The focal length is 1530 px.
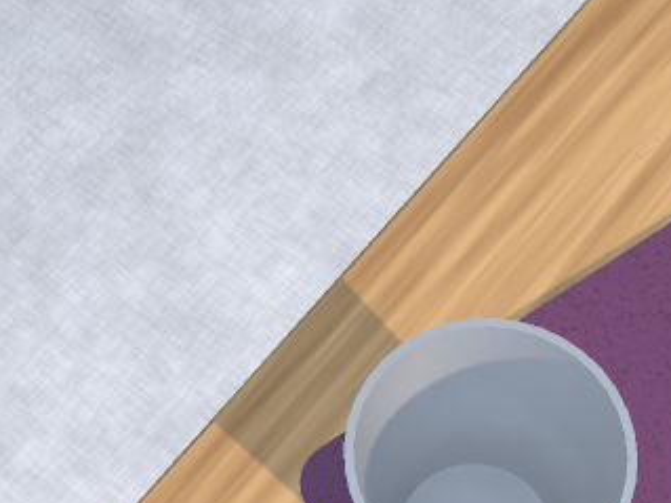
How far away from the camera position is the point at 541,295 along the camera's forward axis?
23.81 inches

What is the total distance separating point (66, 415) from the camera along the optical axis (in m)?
1.319

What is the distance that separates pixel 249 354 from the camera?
133.8 cm

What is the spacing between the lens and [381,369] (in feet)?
1.585

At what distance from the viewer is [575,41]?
65.7 centimetres

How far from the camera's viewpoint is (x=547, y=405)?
1.689 feet

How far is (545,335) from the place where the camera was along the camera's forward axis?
1.595 feet

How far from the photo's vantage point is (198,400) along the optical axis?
132.0 centimetres

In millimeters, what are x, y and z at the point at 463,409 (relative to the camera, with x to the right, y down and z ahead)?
(45, 55, 533)

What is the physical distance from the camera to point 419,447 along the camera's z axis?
54.3cm
